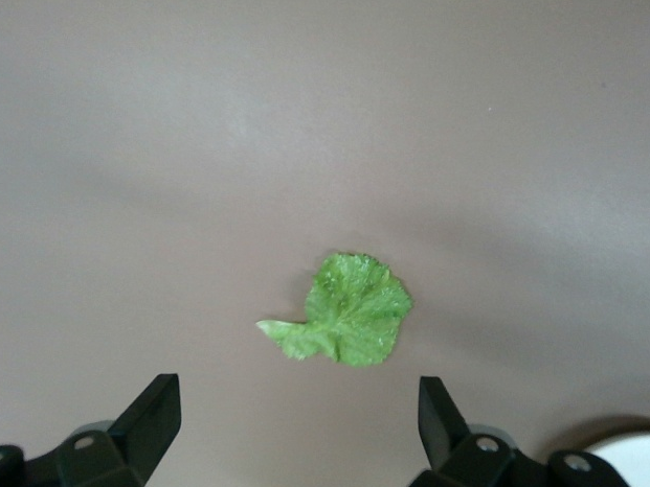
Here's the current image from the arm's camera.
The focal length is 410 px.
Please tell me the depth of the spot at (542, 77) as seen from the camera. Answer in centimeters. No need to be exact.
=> 39 cm.
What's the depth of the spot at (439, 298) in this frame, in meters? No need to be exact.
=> 0.44 m.
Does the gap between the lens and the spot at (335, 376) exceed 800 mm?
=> No.
